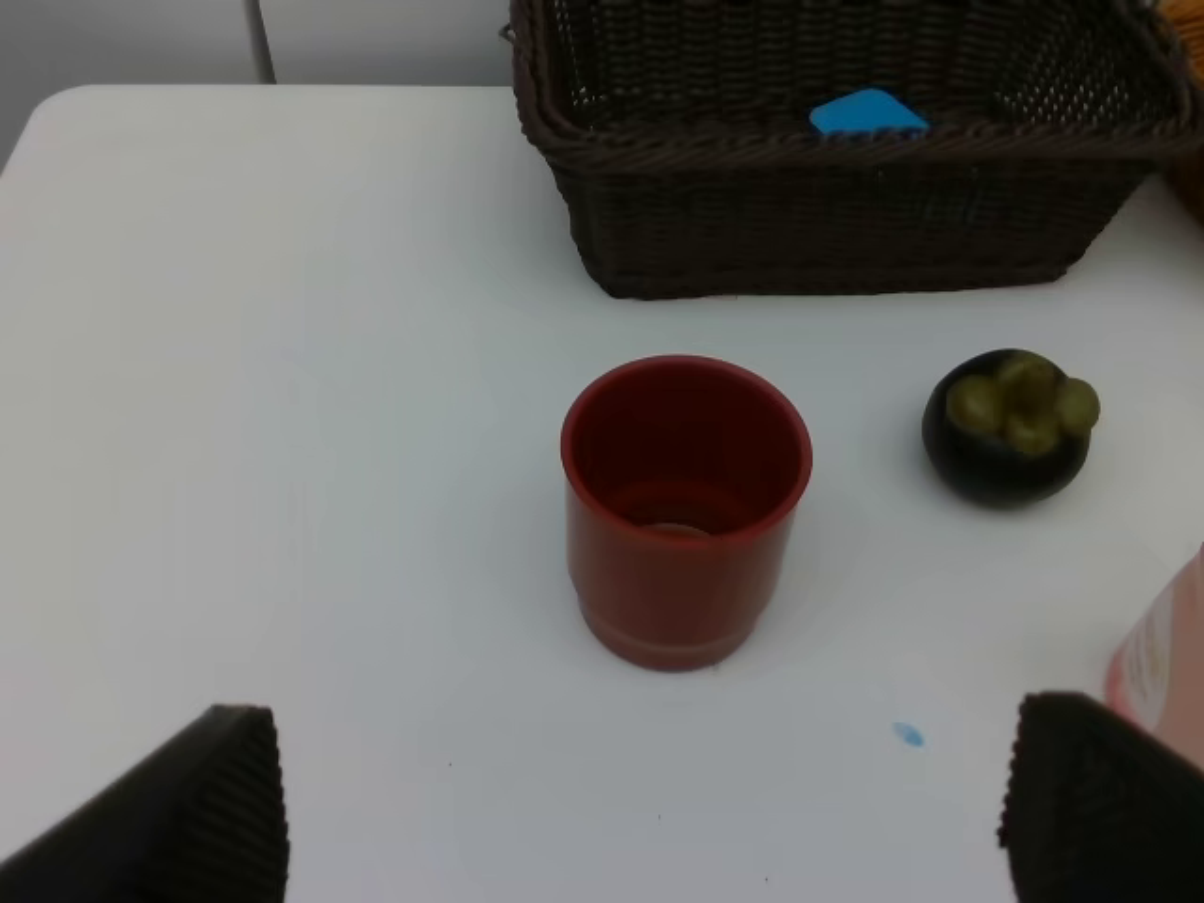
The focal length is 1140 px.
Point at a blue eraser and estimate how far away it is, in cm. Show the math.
Location: (866, 113)
Endpoints: (811, 115), (907, 109)
Apparent size = √((907 − 811)² + (115 − 109)²) = 96 px
Real size ≈ 4.8 cm
Distance = focal length × real size ÷ apparent size = 1140 × 4.8 ÷ 96 = 57.0 cm
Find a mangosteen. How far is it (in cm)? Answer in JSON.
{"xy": [1011, 426], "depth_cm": 43.0}
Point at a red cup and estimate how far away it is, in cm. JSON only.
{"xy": [687, 510], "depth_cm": 43.7}
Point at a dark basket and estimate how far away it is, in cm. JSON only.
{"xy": [828, 215], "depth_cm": 49.1}
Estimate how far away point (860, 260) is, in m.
0.520
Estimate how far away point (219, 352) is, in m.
0.501
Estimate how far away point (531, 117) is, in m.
0.449
